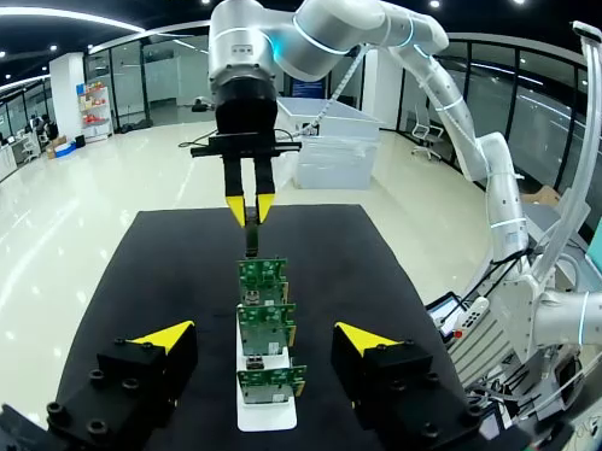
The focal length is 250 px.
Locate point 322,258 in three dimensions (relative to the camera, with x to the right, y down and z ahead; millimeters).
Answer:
(49, 74, 570)

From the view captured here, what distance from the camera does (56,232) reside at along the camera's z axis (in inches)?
64.01

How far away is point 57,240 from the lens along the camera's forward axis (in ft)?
5.064

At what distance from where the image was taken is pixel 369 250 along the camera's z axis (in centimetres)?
61.3

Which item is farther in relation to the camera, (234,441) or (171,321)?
(171,321)

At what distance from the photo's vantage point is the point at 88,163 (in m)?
3.079

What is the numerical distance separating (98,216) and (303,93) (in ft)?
14.102

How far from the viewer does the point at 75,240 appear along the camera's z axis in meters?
1.586

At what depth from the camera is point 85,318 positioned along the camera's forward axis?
1.091ft

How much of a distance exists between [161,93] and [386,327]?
6077 mm

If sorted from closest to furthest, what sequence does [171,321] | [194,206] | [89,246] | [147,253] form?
[171,321], [147,253], [89,246], [194,206]

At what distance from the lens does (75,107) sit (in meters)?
3.494

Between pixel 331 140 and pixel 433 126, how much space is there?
11.112 feet

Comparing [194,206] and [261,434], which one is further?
[194,206]

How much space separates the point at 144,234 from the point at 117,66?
612.9 cm

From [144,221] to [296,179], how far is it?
6.387 feet

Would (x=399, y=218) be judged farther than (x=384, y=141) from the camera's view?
No

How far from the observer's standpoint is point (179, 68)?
432.7 centimetres

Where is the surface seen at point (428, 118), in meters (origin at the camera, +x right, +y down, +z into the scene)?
(2.687, -2.180, 4.436)

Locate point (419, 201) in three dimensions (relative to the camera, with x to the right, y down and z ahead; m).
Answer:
(1.365, -0.273, 2.693)

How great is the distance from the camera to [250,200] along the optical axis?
2.300 meters

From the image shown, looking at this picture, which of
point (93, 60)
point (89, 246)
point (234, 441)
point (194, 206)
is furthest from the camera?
point (93, 60)

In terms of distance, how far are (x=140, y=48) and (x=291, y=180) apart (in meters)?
4.978
